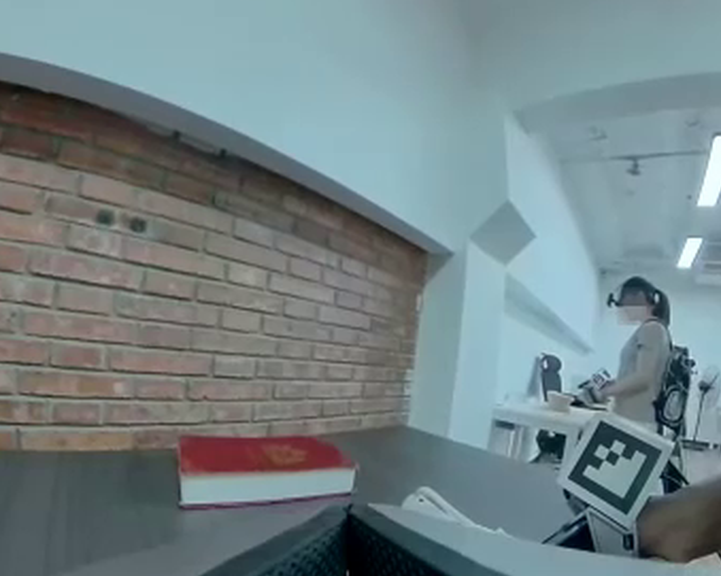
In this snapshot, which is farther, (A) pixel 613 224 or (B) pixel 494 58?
(A) pixel 613 224

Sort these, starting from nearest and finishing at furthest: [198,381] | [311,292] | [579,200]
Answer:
[198,381] → [311,292] → [579,200]

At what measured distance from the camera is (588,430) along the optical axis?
0.201 meters

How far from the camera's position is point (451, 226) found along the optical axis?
1277mm

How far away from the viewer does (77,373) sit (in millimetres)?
509

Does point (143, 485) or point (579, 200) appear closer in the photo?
point (143, 485)

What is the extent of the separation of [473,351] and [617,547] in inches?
46.23

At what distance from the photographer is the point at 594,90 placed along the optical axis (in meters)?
1.106

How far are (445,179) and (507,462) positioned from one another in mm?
1036

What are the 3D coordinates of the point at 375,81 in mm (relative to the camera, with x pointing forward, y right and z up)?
(1001, 52, 685)

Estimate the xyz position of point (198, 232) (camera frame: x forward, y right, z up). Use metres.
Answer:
(0.729, -0.385, 0.142)

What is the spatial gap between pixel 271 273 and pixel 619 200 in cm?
404.2

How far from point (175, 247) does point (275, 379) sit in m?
0.430

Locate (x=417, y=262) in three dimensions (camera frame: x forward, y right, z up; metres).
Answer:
(1.350, 0.240, 0.110)

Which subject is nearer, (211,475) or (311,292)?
(211,475)

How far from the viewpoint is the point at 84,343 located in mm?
526

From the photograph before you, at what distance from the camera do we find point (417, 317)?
133.3cm

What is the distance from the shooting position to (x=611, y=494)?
16.3 centimetres

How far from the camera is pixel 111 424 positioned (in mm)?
540

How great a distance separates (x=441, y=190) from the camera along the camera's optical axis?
1236 mm

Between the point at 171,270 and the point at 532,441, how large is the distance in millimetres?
2919

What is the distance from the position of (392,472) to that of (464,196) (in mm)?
1102

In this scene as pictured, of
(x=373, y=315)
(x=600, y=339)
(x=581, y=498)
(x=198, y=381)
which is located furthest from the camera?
(x=600, y=339)
